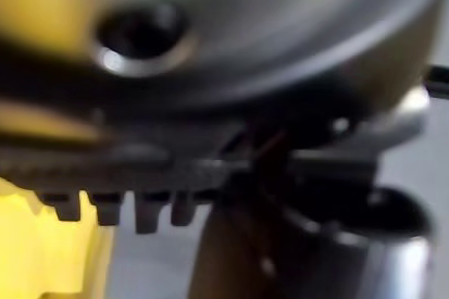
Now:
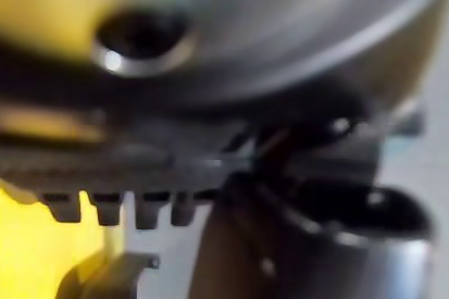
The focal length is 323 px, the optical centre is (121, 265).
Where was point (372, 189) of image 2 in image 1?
on the gripper
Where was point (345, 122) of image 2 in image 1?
on the gripper
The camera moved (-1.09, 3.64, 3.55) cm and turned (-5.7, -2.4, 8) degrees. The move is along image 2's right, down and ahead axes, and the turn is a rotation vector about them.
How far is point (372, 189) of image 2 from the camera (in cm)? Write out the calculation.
In image 1: it moves with the camera, so can't triangulate
Depth by eye ≈ 4.8 cm
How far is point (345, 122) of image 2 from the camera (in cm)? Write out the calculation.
In image 1: it moves with the camera, so can't triangulate
Depth by eye ≈ 4.7 cm
